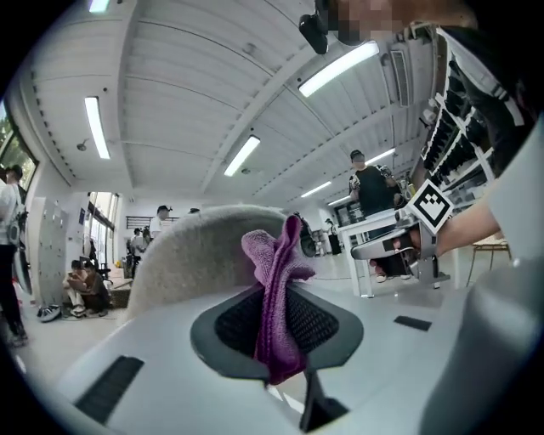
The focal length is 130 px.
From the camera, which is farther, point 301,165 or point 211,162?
point 301,165

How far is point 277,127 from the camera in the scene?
215.9 cm

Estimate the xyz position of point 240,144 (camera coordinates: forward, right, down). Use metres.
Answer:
(2.405, -0.666, -1.544)

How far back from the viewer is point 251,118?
170.7 cm

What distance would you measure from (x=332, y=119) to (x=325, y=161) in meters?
1.519

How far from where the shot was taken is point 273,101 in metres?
1.639

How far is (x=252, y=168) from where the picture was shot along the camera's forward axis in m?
3.311

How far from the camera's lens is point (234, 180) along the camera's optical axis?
365.6 cm

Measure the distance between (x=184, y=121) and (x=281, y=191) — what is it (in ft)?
12.599

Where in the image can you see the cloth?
(276, 285)

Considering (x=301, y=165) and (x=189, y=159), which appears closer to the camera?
(x=189, y=159)

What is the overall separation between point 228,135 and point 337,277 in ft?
11.000

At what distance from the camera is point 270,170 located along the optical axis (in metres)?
3.561

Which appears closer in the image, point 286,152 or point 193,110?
point 193,110

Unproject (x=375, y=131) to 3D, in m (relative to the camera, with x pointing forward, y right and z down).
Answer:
(2.349, 2.601, -2.206)

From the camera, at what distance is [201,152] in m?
2.326

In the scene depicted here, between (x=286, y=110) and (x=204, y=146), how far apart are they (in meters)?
1.703

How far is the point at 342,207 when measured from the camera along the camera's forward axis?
17.565 feet
